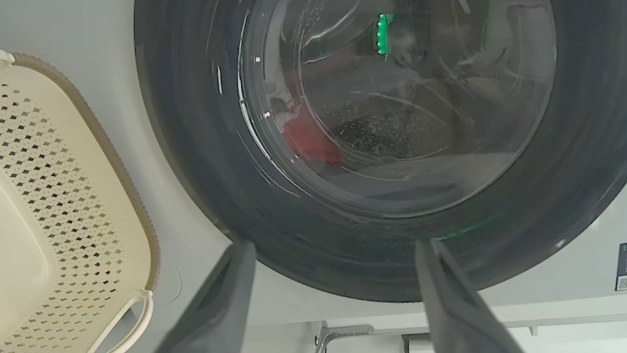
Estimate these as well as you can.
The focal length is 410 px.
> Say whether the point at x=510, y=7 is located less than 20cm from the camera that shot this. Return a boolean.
false
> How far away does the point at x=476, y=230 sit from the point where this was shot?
It's 38.9cm away.
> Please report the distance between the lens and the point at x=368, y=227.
About 42.1cm.
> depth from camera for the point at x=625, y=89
Around 29.3cm.
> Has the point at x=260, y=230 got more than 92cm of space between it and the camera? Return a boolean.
false
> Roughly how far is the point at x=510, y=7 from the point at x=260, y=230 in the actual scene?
approx 30.0cm
